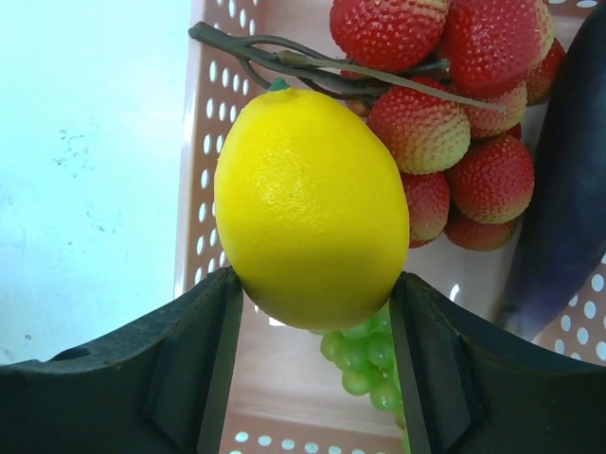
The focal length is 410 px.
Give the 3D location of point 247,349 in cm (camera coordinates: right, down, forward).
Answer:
(-3.6, 8.0, 27.0)

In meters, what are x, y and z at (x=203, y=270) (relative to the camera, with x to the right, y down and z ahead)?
(-0.044, 0.020, 0.187)

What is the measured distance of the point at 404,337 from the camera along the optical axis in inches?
4.70

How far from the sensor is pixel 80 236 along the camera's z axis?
26.7 cm

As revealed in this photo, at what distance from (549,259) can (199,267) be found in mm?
163

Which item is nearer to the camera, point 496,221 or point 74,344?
point 496,221

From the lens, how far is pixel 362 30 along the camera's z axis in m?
0.134

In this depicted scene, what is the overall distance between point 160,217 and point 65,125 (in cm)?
7.8

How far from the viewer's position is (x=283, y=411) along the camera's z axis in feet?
0.908

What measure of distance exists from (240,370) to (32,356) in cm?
14.5

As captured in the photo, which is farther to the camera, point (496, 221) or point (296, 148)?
point (496, 221)

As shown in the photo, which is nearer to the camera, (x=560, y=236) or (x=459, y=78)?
(x=459, y=78)

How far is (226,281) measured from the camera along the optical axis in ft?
0.417

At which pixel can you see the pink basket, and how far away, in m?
(200,170), 0.172 m

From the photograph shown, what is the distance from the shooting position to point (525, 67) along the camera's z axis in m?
0.133

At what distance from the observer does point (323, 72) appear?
0.548 feet

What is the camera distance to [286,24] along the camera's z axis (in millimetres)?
228

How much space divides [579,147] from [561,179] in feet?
0.050
